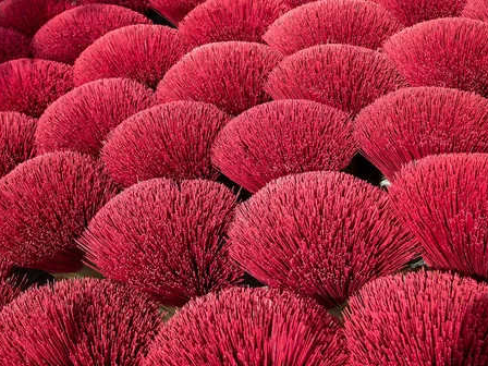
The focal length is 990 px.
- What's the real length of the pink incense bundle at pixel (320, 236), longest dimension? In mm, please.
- Roughly 450 millimeters
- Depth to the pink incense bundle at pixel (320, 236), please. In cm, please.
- Roughly 233 centimeters
